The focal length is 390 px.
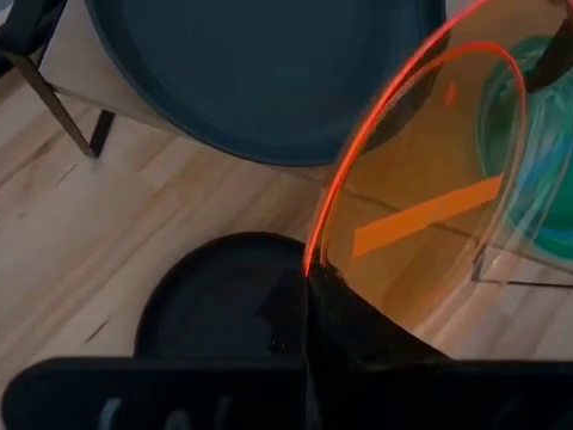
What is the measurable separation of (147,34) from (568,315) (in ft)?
1.726

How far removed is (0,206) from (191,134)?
0.221 metres

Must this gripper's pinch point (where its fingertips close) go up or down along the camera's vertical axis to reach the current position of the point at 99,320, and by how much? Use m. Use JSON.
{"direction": "down", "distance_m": 0.065}

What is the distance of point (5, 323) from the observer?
11.17 inches

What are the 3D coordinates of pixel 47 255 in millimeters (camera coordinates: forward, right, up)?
(298, -190, -32)

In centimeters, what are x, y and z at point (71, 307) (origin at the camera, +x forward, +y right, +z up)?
(29.9, -17.1, -7.4)

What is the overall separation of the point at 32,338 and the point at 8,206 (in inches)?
4.13

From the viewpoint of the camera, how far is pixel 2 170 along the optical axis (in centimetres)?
29.5

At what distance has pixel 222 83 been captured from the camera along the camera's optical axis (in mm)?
193

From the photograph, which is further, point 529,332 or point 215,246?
point 529,332

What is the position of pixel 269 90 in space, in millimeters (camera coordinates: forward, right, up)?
(201, -9, 65)

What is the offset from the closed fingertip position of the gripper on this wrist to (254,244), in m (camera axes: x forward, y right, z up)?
(0.224, -0.034, -0.005)

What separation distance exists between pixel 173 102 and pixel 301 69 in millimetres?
76

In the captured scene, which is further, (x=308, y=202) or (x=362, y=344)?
(x=308, y=202)

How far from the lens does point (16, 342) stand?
0.934 feet

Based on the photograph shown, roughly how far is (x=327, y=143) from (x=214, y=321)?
19.8cm

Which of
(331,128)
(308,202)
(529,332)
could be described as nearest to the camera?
(331,128)

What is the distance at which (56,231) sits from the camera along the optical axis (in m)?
0.302

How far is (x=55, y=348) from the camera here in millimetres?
293

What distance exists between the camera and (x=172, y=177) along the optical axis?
336mm

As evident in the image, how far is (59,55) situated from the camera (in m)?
0.184

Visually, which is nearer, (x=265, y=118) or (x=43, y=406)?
(x=43, y=406)

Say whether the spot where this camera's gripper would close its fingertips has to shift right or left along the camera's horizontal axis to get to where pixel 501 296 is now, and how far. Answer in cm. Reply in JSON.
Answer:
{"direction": "right", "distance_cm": 23.1}

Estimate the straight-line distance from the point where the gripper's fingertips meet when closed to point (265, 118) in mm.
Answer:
108

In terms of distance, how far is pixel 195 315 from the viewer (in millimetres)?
318

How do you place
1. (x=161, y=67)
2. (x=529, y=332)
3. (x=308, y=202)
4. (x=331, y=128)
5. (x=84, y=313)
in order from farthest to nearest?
(x=529, y=332), (x=308, y=202), (x=84, y=313), (x=331, y=128), (x=161, y=67)

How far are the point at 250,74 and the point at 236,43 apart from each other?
0.018 metres
